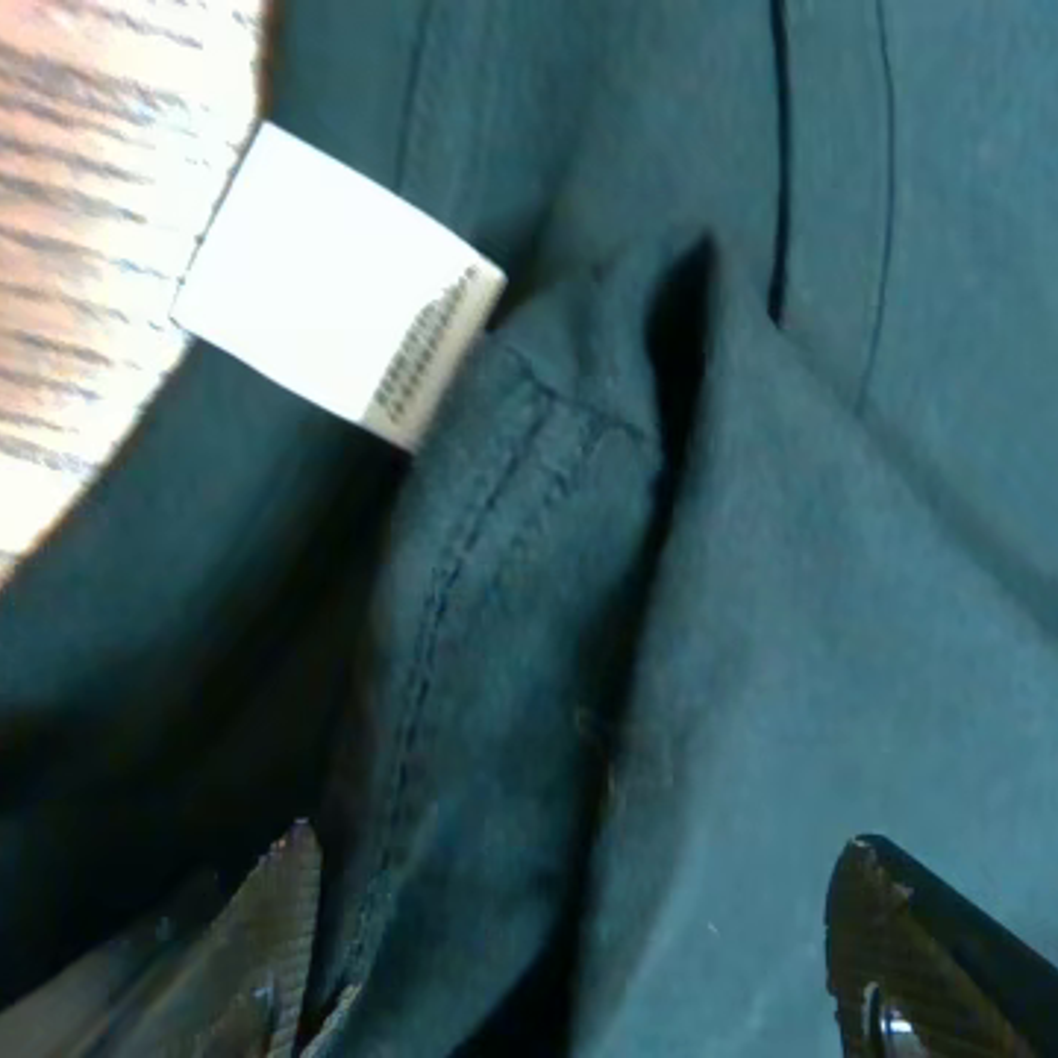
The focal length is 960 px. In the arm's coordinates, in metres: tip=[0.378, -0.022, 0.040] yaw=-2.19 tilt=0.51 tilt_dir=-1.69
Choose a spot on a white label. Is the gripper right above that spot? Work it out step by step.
White label: pixel (339, 286)
Spot straight below the gripper: (452, 729)
Gap right in the image ≈ -0.009 m
Gap up in the image ≈ 0.057 m
Image right, in the arm's axes = (cos(yaw), sin(yaw)) = (cos(-2.19), sin(-2.19)) = (-0.580, -0.814)
Image up, in the arm's axes = (-sin(yaw), cos(yaw)) = (0.814, -0.580)
Move = gap right × image right + gap up × image up = -0.009 × (-0.580, -0.814) + 0.057 × (0.814, -0.580) = (0.052, -0.026) m
New position = tip + move = (0.378, -0.022) + (0.052, -0.026) = (0.430, -0.048) m
Distance to move = √(0.052² + (-0.026)²) = 0.058 m
Lined up (within 0.02 m)? 0.058 ≥ 0.02, so no
